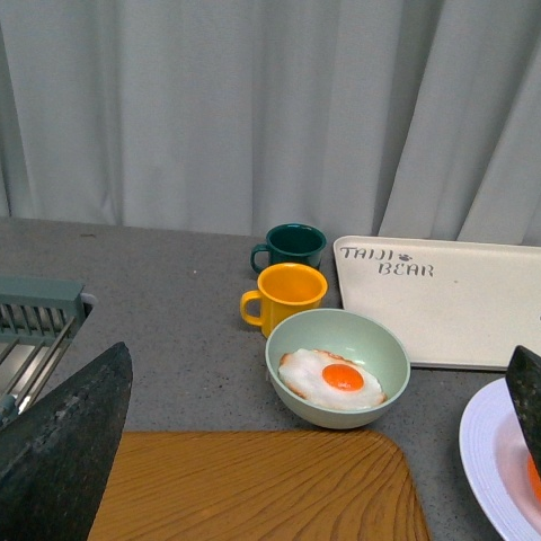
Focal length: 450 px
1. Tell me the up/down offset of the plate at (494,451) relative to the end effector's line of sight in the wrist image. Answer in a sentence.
Jog 25 cm down.
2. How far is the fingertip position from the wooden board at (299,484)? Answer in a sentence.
Distance is 29 cm.
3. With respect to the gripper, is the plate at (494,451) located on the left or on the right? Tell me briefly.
Right, no doubt.
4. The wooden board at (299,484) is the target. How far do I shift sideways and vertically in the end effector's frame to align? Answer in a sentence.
Move the gripper 1 cm right and 25 cm down.
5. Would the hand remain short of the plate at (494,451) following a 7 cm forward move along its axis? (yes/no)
yes
